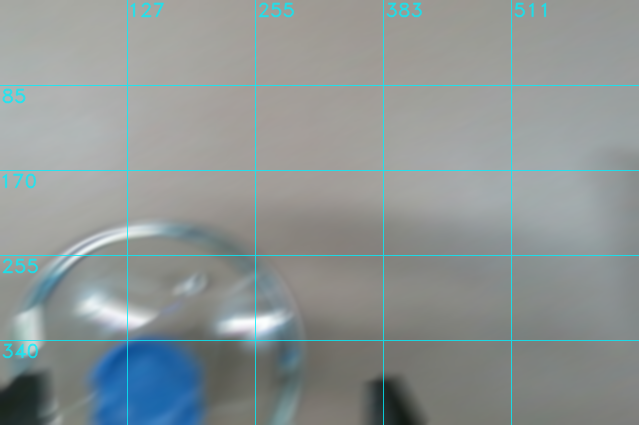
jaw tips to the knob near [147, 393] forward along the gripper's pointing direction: 0.109m
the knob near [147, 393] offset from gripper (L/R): left 0.038m
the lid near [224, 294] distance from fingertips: 0.170m
